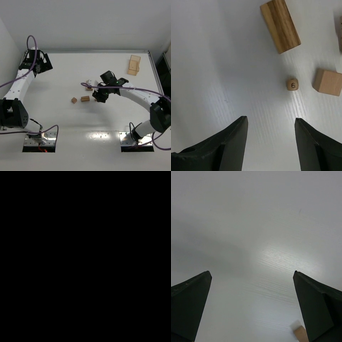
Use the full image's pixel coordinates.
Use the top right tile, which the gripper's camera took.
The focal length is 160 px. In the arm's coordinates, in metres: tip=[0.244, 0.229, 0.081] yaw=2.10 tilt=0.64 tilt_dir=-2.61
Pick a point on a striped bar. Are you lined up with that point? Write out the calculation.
Striped bar: at (279, 24)
Where the gripper would land, going straight down: (270, 100)
Error right in the image ≈ 0.013 m
Error up in the image ≈ 0.099 m
Image right, in the arm's axes = (cos(yaw), sin(yaw)) = (cos(2.10), sin(2.10)) = (-0.505, 0.863)
Image up, in the arm's axes = (-sin(yaw), cos(yaw)) = (-0.863, -0.505)
Move = error right · image right + error up · image up = 0.013 · (-0.505, 0.863) + 0.099 · (-0.863, -0.505) = (-0.092, -0.039) m
New position = tip + move = (0.244, 0.229) + (-0.092, -0.039) = (0.152, 0.190) m
Distance to move = √((-0.092)² + (-0.039)²) = 0.100 m
Lined up (within 0.02 m)? 0.100 ≥ 0.02, so no
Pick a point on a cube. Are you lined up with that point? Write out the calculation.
Cube: at (330, 81)
Where the gripper would land, going straight down: (270, 100)
Error right in the image ≈ 0.078 m
Error up in the image ≈ 0.031 m
Image right, in the arm's axes = (cos(yaw), sin(yaw)) = (cos(2.10), sin(2.10)) = (-0.505, 0.863)
Image up, in the arm's axes = (-sin(yaw), cos(yaw)) = (-0.863, -0.505)
Move = error right · image right + error up · image up = 0.078 · (-0.505, 0.863) + 0.031 · (-0.863, -0.505) = (-0.066, 0.052) m
New position = tip + move = (0.244, 0.229) + (-0.066, 0.052) = (0.178, 0.281) m
Distance to move = √((-0.066)² + 0.052²) = 0.084 m
Lined up (within 0.02 m)? 0.084 ≥ 0.02, so no
